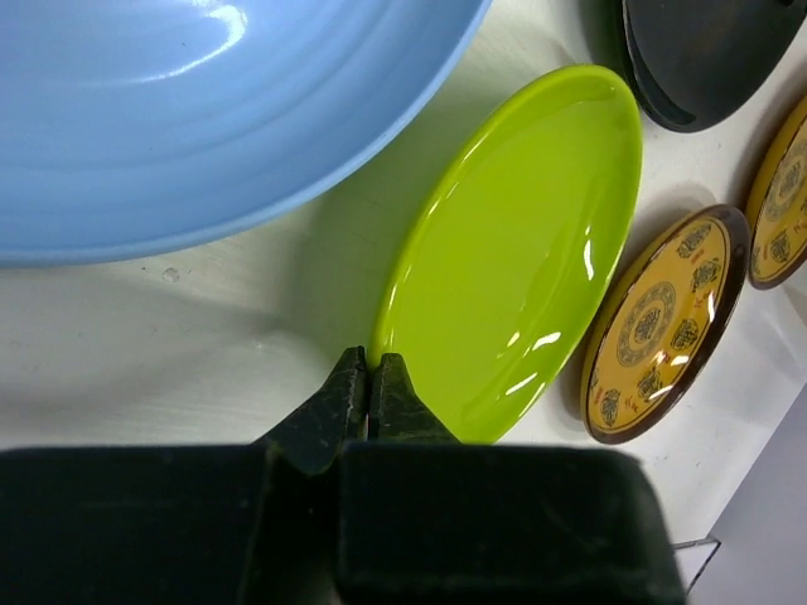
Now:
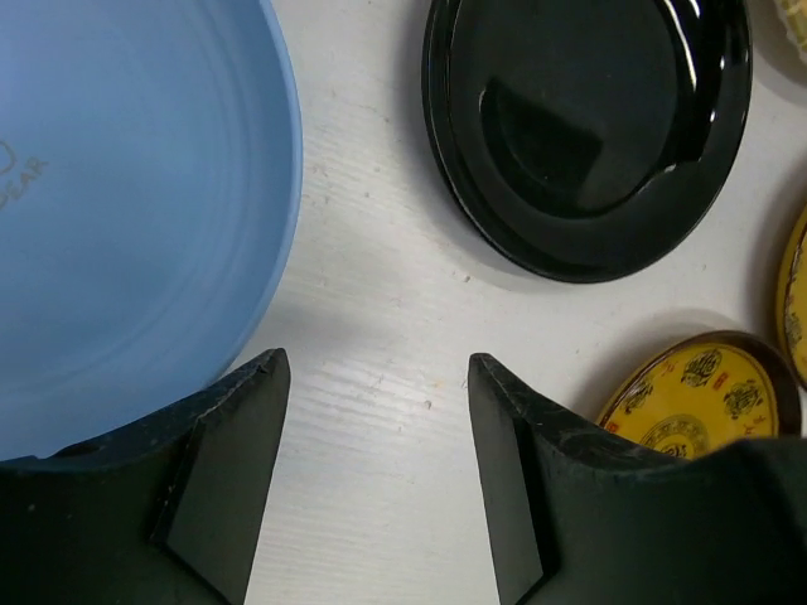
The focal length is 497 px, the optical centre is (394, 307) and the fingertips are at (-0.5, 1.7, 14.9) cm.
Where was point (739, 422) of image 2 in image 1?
[694, 295]
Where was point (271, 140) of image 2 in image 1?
out of view
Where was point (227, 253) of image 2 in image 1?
out of view
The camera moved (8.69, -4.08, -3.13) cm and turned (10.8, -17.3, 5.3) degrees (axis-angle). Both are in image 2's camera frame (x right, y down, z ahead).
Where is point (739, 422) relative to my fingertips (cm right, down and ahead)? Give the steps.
In image 1: (694, 295)
Lens distortion: small
Corrected for the turn = (694, 295) rotated by (-10.8, 17.3, -5.3) degrees = (960, 356)
Shift in x = 960 - 739 = 221 px
Pixels from centre = 960 - 394 = 566 px
Depth = (focal length * move right - pixels from centre * move ahead) / shift = (497 * 8.69 - 566 * (-3.13)) / 221 = (4318.93 - (-1771.58)) / 221 = 6090.51 / 221 = 27.6 cm
Right of the camera ≈ 19.5 cm
Down from the camera ≈ 6.5 cm
Offset = (right, down, depth) - fingertips = (19.5, 6.5, 27.6) - (-0.5, 1.7, 14.9) = (20.0, 4.8, 12.7) cm
Between the fingers? no
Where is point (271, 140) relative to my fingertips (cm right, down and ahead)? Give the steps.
In image 1: out of view, so can't triangulate
Depth by eye ≈ 15.2 cm
Right of the camera = (x - centre x) * depth / focal length = (271 - 394) * 15.2 / 497 = -3.8 cm
Down from the camera = (y - centre y) * depth / focal length = (140 - 307) * 15.2 / 497 = -5.1 cm
Offset = (right, down, depth) - fingertips = (-3.8, -5.1, 15.2) - (-0.5, 1.7, 14.9) = (-3.3, -6.8, 0.3) cm
Between the fingers? no
